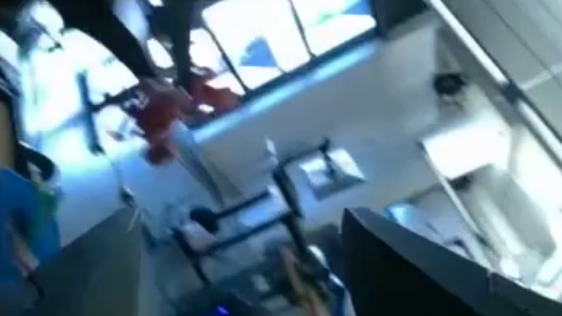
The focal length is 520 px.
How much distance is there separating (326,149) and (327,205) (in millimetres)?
454

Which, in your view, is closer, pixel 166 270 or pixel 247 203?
pixel 166 270

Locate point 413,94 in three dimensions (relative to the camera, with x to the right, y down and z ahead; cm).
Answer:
(129.6, -64.7, 549.8)

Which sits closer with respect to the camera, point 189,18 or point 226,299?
point 189,18

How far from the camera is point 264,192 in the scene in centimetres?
408.6

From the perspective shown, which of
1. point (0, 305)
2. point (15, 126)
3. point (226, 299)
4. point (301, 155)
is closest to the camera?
point (0, 305)

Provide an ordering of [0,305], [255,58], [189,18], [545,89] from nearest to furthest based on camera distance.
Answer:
[0,305], [189,18], [545,89], [255,58]

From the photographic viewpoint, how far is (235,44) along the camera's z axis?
16.031ft

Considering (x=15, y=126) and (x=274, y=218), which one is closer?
(x=15, y=126)

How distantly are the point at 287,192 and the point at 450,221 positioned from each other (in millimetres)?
2166

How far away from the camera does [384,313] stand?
91mm

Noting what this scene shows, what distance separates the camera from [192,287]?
365.7cm

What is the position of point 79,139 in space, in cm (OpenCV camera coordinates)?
(-124.7, -11.3, 307.8)

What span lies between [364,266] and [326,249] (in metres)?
3.75

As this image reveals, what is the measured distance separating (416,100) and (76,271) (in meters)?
5.65

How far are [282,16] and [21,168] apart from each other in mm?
4326

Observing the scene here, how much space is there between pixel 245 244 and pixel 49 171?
309.3cm

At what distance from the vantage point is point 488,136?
5259 mm

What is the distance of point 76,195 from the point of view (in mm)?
2735

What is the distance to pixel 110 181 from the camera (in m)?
3.27

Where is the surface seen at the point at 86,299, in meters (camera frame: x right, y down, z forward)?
(-0.025, 0.018, 0.066)

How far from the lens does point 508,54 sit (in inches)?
177.05

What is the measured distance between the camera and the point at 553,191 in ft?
14.36
